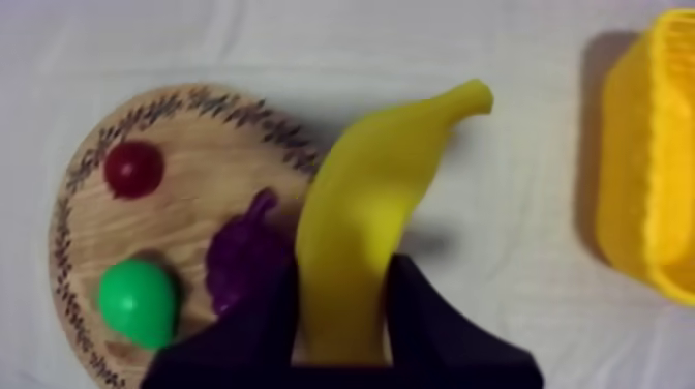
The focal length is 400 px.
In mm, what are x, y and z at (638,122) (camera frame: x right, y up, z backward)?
(188, 49, -220)

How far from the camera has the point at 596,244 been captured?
0.303m

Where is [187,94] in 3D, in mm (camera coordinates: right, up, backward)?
(-143, 84, -307)

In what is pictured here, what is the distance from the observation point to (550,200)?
30.6 centimetres

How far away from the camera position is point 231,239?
0.861ft

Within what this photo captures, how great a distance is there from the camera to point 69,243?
310 mm

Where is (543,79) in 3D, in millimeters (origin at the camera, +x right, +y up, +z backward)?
(159, 101, -311)

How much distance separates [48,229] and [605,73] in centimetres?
56.5

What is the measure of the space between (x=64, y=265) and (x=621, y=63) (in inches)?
20.75

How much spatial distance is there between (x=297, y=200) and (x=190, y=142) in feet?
0.342

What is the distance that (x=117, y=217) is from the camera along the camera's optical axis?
31.3 cm

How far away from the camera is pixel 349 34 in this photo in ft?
1.037

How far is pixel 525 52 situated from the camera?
312 mm

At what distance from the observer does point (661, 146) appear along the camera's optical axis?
0.197 metres

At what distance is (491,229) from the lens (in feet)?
1.005

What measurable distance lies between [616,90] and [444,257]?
19.8 cm

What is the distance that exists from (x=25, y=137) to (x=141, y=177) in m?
0.203

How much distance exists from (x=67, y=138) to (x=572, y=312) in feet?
1.643
